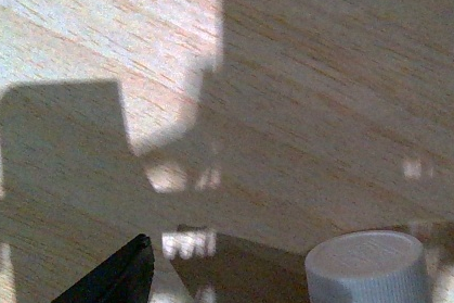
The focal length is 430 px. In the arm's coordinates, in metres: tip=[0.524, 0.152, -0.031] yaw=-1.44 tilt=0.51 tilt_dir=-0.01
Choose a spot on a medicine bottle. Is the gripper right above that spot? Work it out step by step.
Medicine bottle: at (367, 285)
Spot straight below the gripper: (322, 249)
Error right in the picture ≈ 0.008 m
Error up in the picture ≈ -0.005 m
Picture right, in the arm's axes = (cos(yaw), sin(yaw)) = (cos(-1.44), sin(-1.44)) = (0.130, -0.991)
Picture up, in the arm's axes = (-sin(yaw), cos(yaw)) = (0.991, 0.130)
Move = error right × picture right + error up × picture up = 0.008 × (0.130, -0.991) + (-0.005) × (0.991, 0.130) = (-0.004, -0.009) m
Target = tip + move = (0.524, 0.152) + (-0.004, -0.009) = (0.520, 0.143) m
Distance to move = √((-0.004)² + (-0.009)²) = 0.010 m
Lined up (within 0.02 m)? 0.010 < 0.02, so yes
